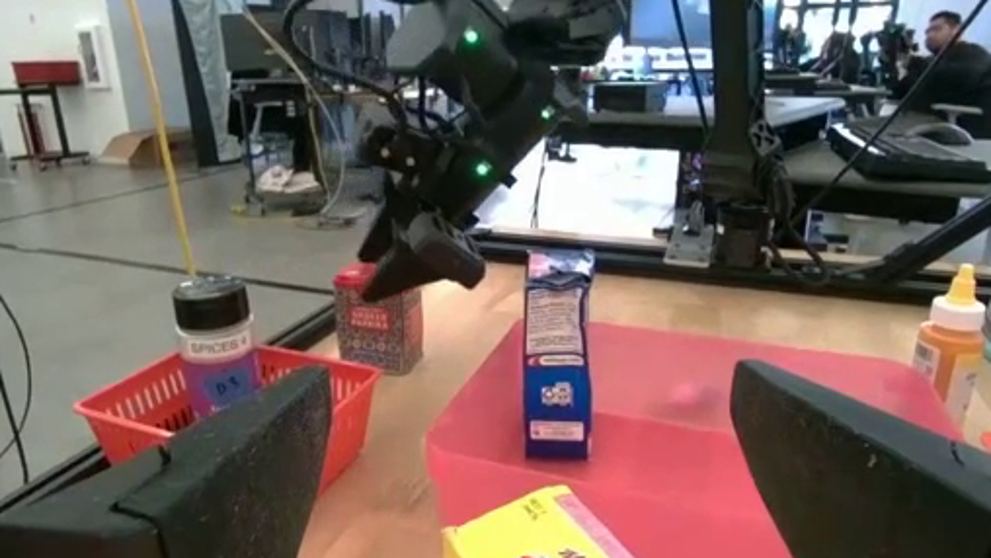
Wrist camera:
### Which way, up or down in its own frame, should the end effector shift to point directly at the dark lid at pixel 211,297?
down

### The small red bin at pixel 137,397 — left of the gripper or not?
yes

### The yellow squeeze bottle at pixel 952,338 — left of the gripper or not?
no

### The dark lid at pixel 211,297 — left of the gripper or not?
yes

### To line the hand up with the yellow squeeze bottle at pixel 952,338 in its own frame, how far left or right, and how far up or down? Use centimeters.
right: 29.4 cm / down: 11.8 cm

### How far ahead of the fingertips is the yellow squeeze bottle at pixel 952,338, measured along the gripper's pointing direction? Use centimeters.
26.1 cm

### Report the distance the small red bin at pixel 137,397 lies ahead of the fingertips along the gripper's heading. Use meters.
0.253 m

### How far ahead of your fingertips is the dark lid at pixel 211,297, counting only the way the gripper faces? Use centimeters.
25.3 cm

